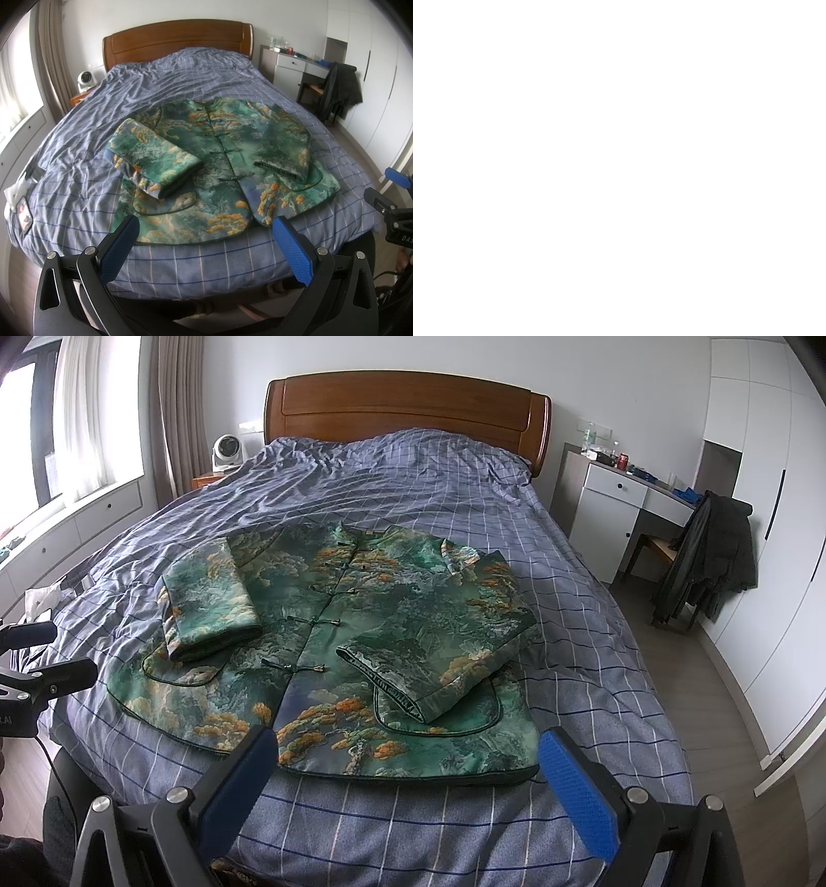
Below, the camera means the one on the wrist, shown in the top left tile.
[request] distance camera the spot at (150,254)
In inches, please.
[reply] 9.9in.
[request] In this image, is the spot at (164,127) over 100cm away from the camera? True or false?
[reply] False.
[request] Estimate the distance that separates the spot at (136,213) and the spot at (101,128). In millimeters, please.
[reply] 420mm.
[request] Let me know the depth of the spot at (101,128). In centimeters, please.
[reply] 50.6cm.
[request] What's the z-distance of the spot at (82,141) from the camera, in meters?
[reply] 0.477m.
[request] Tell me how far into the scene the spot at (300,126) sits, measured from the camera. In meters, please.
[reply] 0.474m.
